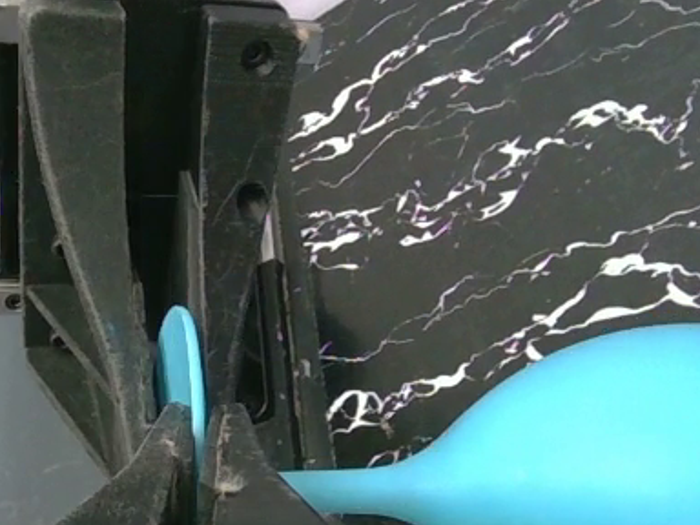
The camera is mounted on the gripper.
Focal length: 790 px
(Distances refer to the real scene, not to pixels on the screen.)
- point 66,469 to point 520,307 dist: 360 mm
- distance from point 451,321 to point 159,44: 316 mm
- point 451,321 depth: 471 mm
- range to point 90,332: 184 mm
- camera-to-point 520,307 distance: 453 mm
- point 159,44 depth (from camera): 185 mm
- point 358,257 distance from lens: 534 mm
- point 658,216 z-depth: 441 mm
